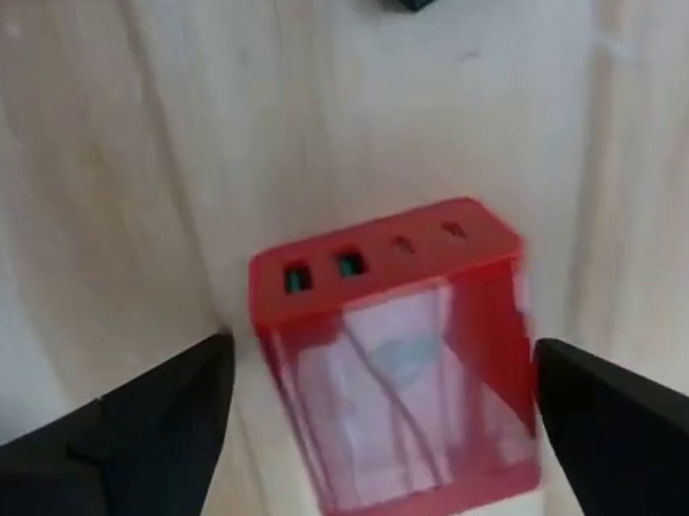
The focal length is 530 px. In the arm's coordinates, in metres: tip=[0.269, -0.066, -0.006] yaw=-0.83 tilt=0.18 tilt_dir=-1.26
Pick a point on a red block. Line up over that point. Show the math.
Red block: at (393, 372)
Spot straight below the gripper: (388, 358)
Offset right in the image ≈ -0.005 m
Offset up in the image ≈ 0.011 m (measured parallel to the ground, though from here the point appears below the landing spot)
Image right, in the arm's axes = (cos(yaw), sin(yaw)) = (cos(-0.83), sin(-0.83)) = (0.675, -0.738)
Image up, in the arm's axes = (-sin(yaw), cos(yaw)) = (0.738, 0.675)
Move = offset right × image right + offset up × image up = -0.005 × (0.675, -0.738) + 0.011 × (0.738, 0.675) = (0.005, 0.011) m
Goal = tip + move = (0.269, -0.066) + (0.005, 0.011) = (0.274, -0.055) m
Distance to move = √(0.005² + 0.011²) = 0.012 m
Already lined up (within 0.02 m)? 0.012 < 0.02, so yes
